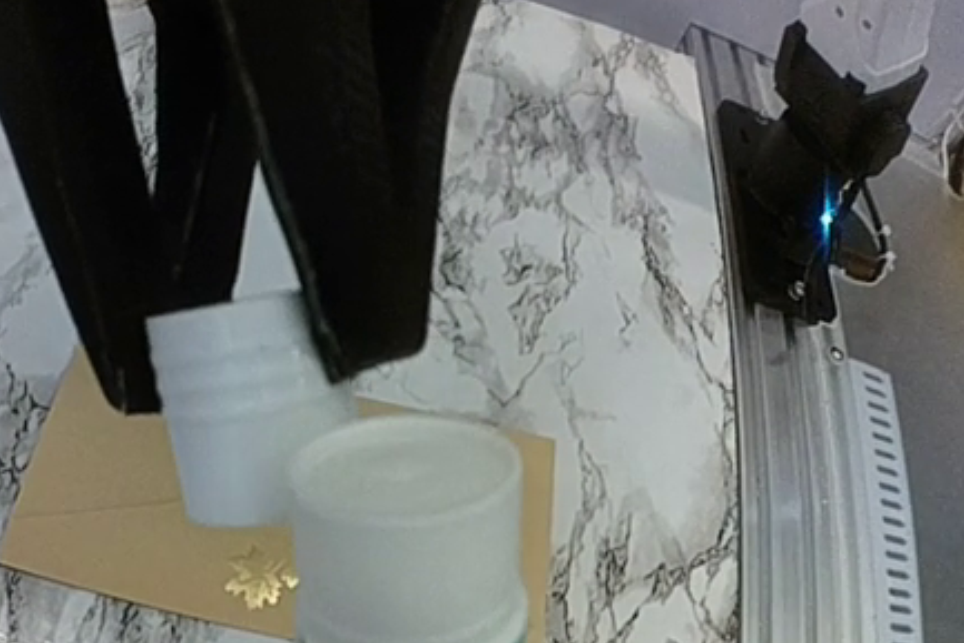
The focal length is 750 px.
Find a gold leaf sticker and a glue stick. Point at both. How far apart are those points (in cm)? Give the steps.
Gold leaf sticker: pixel (261, 577), depth ≈ 27.9 cm
Glue stick: pixel (410, 619), depth ≈ 4.9 cm
Offset across the image ≈ 8.7 cm
Depth offset = 27.9 - 4.9 = 23.0 cm
Straight-line distance = √(offset across the image² + depth offset²) = √(8.7² + 23.0²) = 24.6 cm
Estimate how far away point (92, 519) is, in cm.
27.5
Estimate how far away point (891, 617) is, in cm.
32.9
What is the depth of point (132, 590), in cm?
26.5
